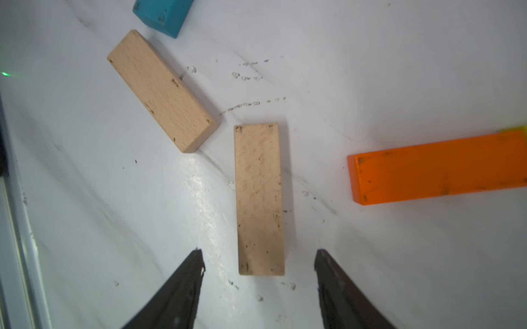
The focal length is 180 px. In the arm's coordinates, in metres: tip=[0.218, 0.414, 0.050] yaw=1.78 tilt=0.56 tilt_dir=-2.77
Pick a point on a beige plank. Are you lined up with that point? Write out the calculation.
Beige plank: at (260, 199)
Where the gripper would land: (261, 247)
Offset right in the image ~ -0.001 m
Offset up in the image ~ 0.028 m
Image right, in the arm's axes = (cos(yaw), sin(yaw)) = (cos(1.78), sin(1.78)) = (-0.208, 0.978)
Image up, in the arm's axes = (-sin(yaw), cos(yaw)) = (-0.978, -0.208)
Move = offset right * image right + offset up * image up = -0.001 * (-0.208, 0.978) + 0.028 * (-0.978, -0.208) = (-0.027, -0.007) m
New position = tip + move = (0.218, 0.414) + (-0.027, -0.007) = (0.191, 0.407) m
Distance to move = sqrt((-0.027)**2 + (-0.007)**2) = 0.028 m
Lined up (within 0.02 m)? 0.028 >= 0.02, so no
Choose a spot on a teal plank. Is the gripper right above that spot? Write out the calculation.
Teal plank: at (162, 13)
Where the gripper would land: (261, 247)
Offset right in the image ~ -0.069 m
Offset up in the image ~ 0.144 m
Image right, in the arm's axes = (cos(yaw), sin(yaw)) = (cos(1.78), sin(1.78)) = (-0.208, 0.978)
Image up, in the arm's axes = (-sin(yaw), cos(yaw)) = (-0.978, -0.208)
Move = offset right * image right + offset up * image up = -0.069 * (-0.208, 0.978) + 0.144 * (-0.978, -0.208) = (-0.126, -0.097) m
New position = tip + move = (0.218, 0.414) + (-0.126, -0.097) = (0.092, 0.317) m
Distance to move = sqrt((-0.126)**2 + (-0.097)**2) = 0.159 m
Lined up (within 0.02 m)? 0.159 >= 0.02, so no
